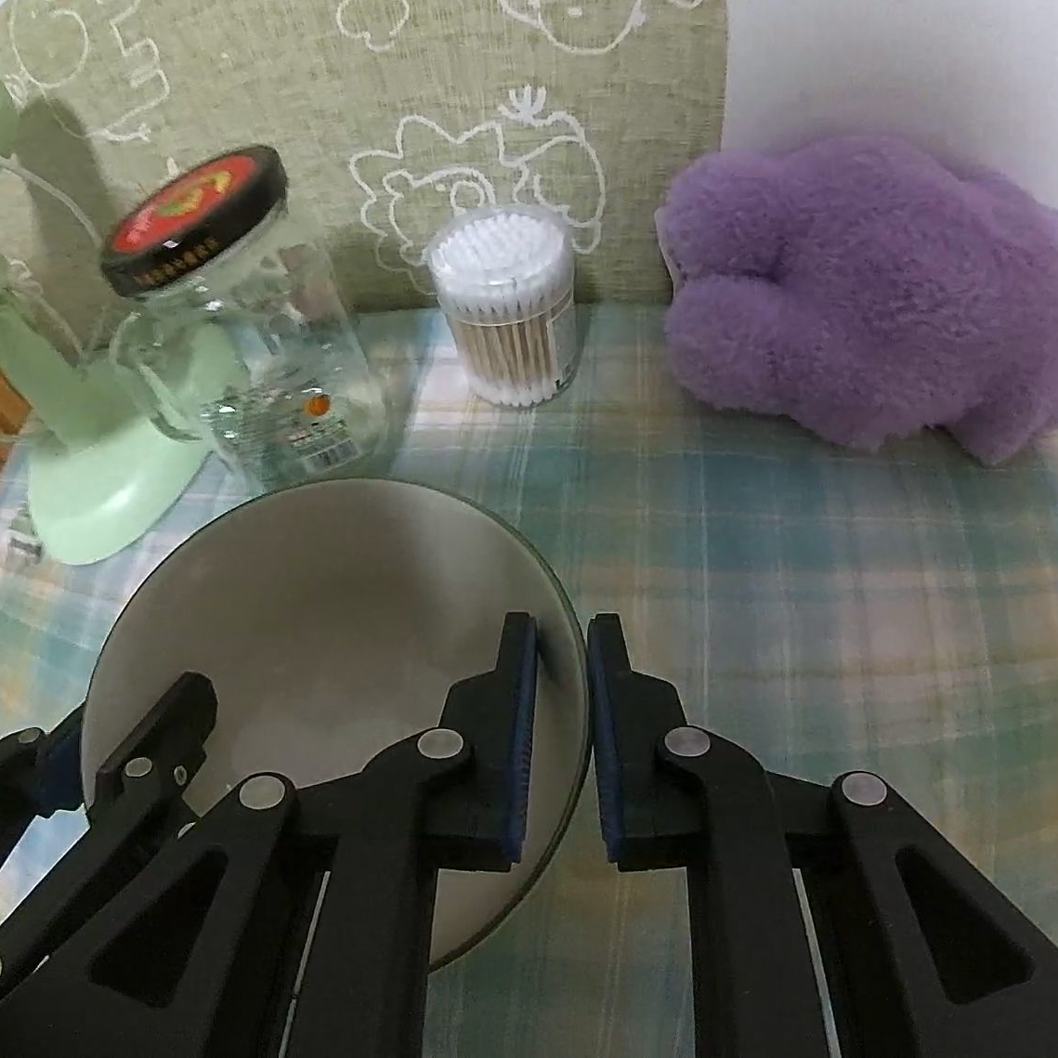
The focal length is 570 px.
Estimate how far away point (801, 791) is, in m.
0.071
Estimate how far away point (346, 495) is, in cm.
14.2
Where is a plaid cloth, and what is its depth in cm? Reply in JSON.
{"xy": [909, 611], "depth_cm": 19.0}
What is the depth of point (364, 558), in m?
0.147
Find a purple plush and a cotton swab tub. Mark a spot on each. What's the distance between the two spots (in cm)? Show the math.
Purple plush: pixel (868, 293), depth ≈ 18.5 cm
Cotton swab tub: pixel (502, 267), depth ≈ 20.4 cm
Offset in the image plane ≈ 13.9 cm
Depth offset = 20.4 - 18.5 = 1.9 cm
Total distance = √(offset in the image plane² + depth offset²) = √(13.9² + 1.9²) = 14.0 cm
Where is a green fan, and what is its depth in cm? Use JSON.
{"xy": [98, 498], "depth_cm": 23.3}
